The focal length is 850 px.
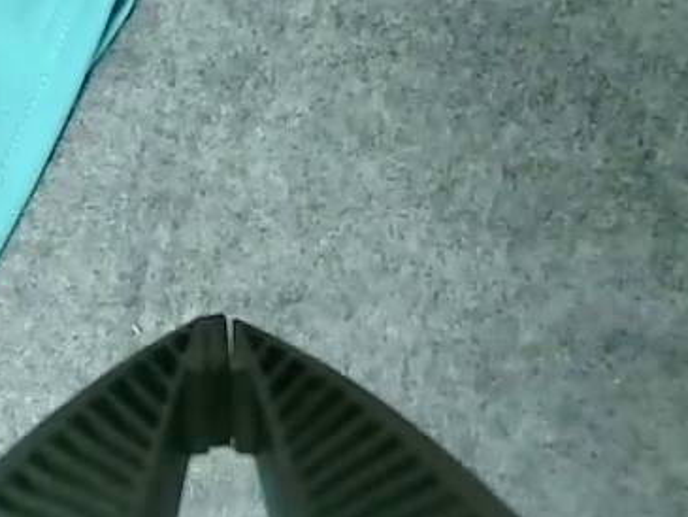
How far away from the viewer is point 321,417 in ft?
0.36

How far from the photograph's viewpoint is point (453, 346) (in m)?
0.24

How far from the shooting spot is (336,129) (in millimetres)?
233

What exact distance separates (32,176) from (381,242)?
0.322ft

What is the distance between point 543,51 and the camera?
23.4 cm

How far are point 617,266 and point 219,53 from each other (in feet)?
0.41

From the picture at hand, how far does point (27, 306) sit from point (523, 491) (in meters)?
0.15

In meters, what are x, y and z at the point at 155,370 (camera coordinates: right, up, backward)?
(-0.026, -0.016, -0.118)

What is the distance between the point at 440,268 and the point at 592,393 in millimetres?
55

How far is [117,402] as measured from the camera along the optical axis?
0.11 m

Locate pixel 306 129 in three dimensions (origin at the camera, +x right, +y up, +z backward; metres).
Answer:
(-0.010, 0.036, -0.232)

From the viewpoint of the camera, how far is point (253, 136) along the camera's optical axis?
0.23 metres

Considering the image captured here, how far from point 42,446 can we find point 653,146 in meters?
0.19

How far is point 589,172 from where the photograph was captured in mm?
239

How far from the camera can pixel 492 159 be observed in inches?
9.33

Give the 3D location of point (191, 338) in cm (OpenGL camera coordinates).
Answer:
(-2.3, -1.2, -12.7)

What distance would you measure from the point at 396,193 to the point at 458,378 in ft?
0.18

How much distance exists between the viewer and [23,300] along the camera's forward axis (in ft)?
0.77
